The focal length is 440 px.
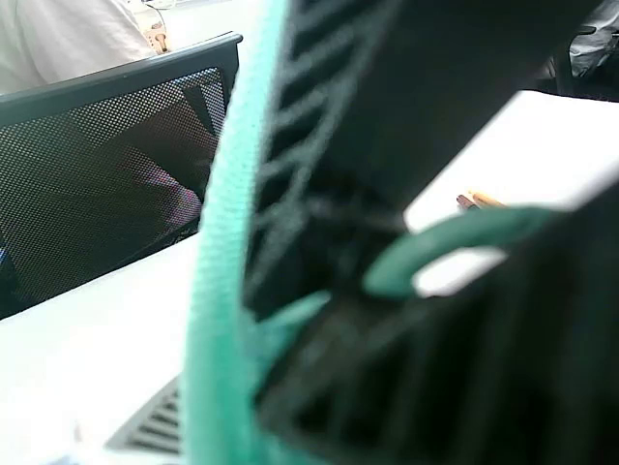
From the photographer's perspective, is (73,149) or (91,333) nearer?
(91,333)

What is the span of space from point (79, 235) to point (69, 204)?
0.171 ft

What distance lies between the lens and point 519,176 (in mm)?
384

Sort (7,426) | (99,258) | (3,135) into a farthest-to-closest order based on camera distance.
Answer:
(99,258)
(3,135)
(7,426)

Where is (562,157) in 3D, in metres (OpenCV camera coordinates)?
(0.224, -0.063, 0.390)

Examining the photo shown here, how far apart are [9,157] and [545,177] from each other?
541 mm

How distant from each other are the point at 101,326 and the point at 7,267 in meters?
0.28

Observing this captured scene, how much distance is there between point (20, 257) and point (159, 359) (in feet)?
1.15

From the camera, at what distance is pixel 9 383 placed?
13.60 inches

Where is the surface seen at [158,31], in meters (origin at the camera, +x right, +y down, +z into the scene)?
(-0.776, -1.005, 2.242)

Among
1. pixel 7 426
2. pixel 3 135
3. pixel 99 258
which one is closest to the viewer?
pixel 7 426

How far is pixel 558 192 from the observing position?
40.4 centimetres

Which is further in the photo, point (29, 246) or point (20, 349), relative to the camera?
point (29, 246)

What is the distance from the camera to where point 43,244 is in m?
0.56

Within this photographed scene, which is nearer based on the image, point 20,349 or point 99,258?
point 20,349

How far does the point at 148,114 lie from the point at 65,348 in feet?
0.99

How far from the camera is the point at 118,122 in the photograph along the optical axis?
527 mm

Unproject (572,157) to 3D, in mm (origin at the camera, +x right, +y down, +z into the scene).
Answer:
(231, -63, 386)

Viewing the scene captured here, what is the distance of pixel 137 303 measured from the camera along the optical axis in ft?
1.24

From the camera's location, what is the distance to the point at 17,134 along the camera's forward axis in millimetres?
460

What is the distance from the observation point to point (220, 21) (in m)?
2.21

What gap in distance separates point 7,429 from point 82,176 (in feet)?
1.05

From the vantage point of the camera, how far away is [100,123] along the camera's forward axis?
0.51 meters
